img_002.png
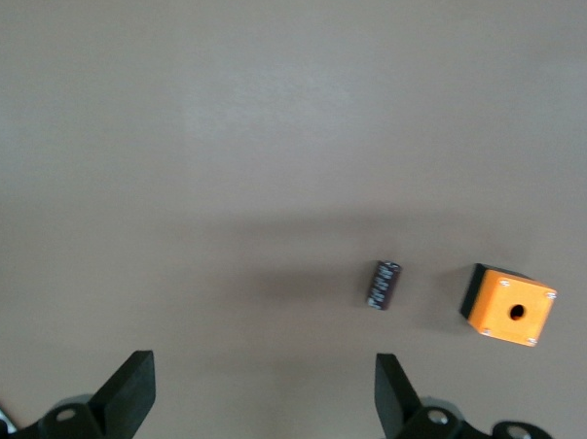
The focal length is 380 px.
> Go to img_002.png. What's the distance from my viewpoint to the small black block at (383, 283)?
48.7cm
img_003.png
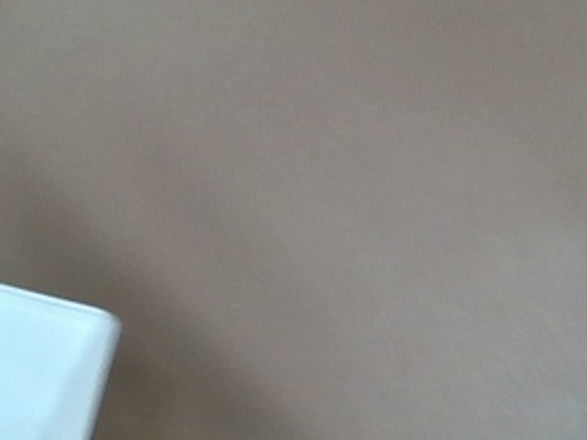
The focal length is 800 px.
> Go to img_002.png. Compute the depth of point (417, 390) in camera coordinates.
54.4cm
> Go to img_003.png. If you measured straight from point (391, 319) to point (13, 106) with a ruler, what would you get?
29.0cm
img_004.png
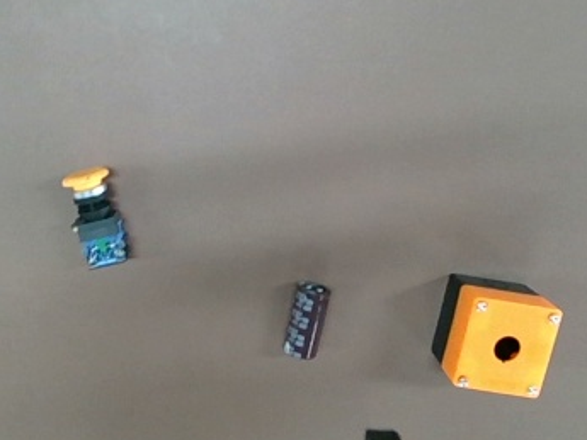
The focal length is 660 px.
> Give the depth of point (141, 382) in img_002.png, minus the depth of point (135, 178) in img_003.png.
-38.9cm
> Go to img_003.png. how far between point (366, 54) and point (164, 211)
16.7cm
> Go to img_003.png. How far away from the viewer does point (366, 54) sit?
52.3cm
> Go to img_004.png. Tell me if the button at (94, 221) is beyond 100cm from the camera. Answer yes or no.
no
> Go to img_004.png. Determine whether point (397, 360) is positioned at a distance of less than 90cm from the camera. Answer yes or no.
yes
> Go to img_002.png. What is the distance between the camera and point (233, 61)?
46.5cm
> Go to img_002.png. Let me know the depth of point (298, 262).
51.0cm
